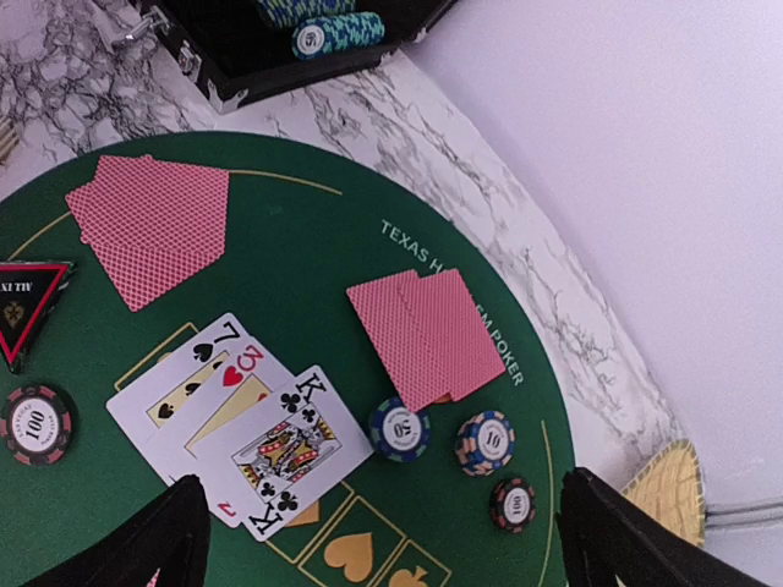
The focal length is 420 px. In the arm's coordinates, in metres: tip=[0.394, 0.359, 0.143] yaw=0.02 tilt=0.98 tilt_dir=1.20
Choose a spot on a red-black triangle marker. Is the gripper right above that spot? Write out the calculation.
Red-black triangle marker: pixel (31, 286)
Where the gripper would land: (256, 482)
Gap right in the picture ≈ -0.135 m
Gap up in the picture ≈ 0.082 m
Picture right, in the arm's axes = (cos(yaw), sin(yaw)) = (cos(0.02), sin(0.02)) = (1.000, 0.020)
Picture up, in the arm's axes = (-sin(yaw), cos(yaw)) = (-0.020, 1.000)
Move = gap right · picture right + gap up · picture up = -0.135 · (1.000, 0.020) + 0.082 · (-0.020, 1.000) = (-0.137, 0.079) m
New position = tip + move = (0.394, 0.359) + (-0.137, 0.079) = (0.257, 0.438) m
Distance to move = √((-0.137)² + 0.079²) = 0.158 m
Lined up (within 0.02 m)? 0.158 ≥ 0.02, so no
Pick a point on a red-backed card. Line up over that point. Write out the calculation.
Red-backed card: pixel (438, 302)
Where the gripper would land: (256, 482)
Gap right in the picture ≈ 0.121 m
Gap up in the picture ≈ 0.125 m
Picture right, in the arm's axes = (cos(yaw), sin(yaw)) = (cos(0.02), sin(0.02)) = (1.000, 0.020)
Picture up, in the arm's axes = (-sin(yaw), cos(yaw)) = (-0.020, 1.000)
Move = gap right · picture right + gap up · picture up = 0.121 · (1.000, 0.020) + 0.125 · (-0.020, 1.000) = (0.118, 0.127) m
New position = tip + move = (0.394, 0.359) + (0.118, 0.127) = (0.512, 0.486) m
Distance to move = √(0.118² + 0.127²) = 0.173 m
Lined up before the move (within 0.02 m)? 0.173 ≥ 0.02, so no
